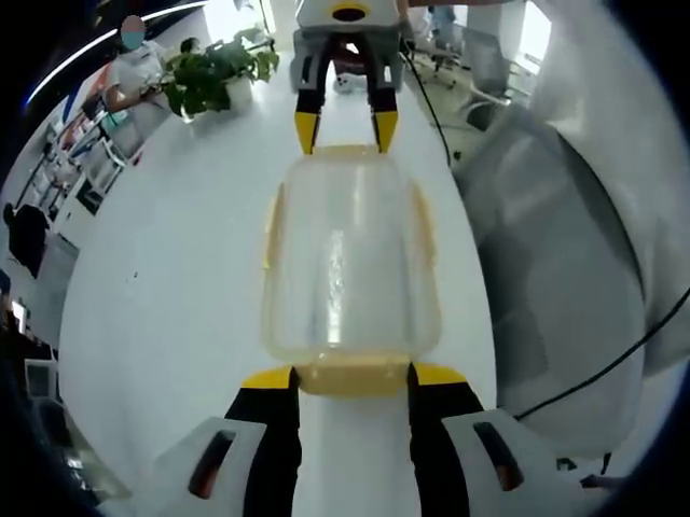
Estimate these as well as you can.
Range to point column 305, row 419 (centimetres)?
19.6 cm
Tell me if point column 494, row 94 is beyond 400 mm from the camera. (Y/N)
Y
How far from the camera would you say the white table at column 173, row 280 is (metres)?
0.283 m
